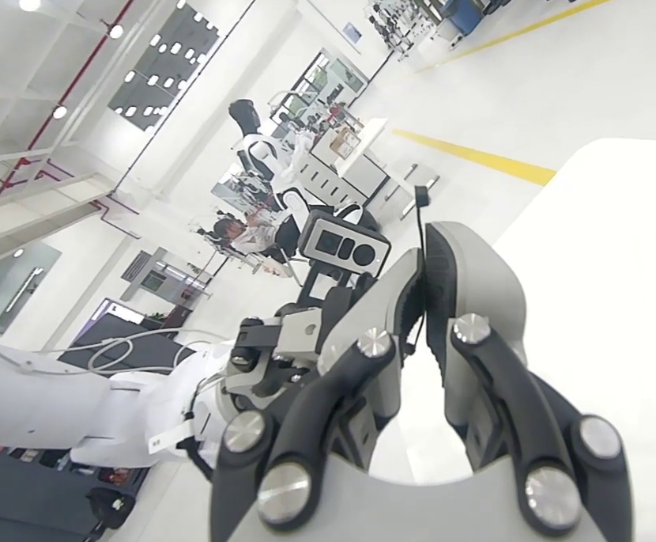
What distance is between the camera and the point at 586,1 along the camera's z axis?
2.212m

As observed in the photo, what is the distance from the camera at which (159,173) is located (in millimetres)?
7645

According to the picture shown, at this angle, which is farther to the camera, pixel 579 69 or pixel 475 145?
pixel 475 145

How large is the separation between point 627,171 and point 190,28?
27.786ft

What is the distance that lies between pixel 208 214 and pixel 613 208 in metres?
7.938

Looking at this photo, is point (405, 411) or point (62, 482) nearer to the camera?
point (405, 411)

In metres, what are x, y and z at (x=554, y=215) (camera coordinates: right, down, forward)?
(0.378, -0.091, 0.509)

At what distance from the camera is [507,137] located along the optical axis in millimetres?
2155

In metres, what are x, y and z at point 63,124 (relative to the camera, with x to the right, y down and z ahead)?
(-4.571, -2.722, 7.742)

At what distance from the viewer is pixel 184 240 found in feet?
25.901

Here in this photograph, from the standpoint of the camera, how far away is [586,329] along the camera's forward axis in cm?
36.8

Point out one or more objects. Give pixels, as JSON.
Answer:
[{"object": "thin black zip tie", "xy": [421, 197]}]

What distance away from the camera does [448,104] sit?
12.000 ft

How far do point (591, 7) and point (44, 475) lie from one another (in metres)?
6.796

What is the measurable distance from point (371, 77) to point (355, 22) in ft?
3.411

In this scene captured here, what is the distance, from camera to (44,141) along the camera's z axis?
25.791 ft

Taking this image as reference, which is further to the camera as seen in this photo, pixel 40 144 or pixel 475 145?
pixel 40 144

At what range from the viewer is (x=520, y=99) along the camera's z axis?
2.292 m
